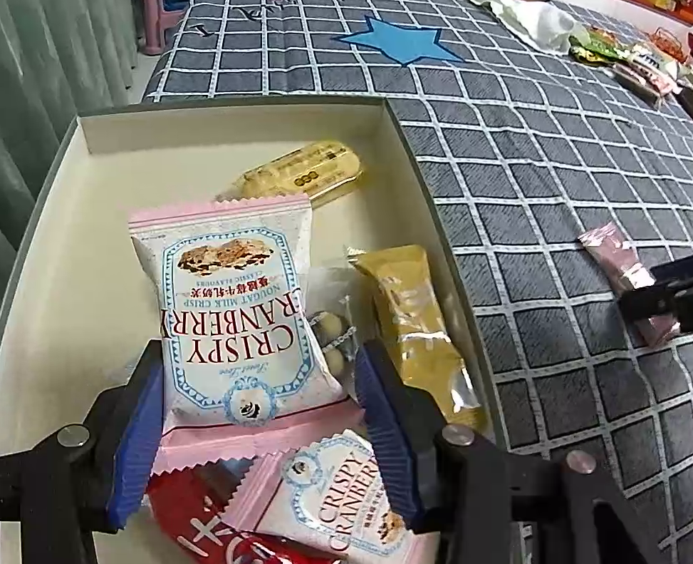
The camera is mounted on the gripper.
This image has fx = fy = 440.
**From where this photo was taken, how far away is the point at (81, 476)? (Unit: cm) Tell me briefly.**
I'd say 6.2 cm.

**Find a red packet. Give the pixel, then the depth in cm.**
(247, 559), 12.6 cm

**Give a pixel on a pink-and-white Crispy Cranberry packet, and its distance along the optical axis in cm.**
(236, 318), 10.6 cm

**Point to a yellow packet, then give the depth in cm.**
(311, 175), 24.1 cm

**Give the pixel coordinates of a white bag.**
(532, 14)

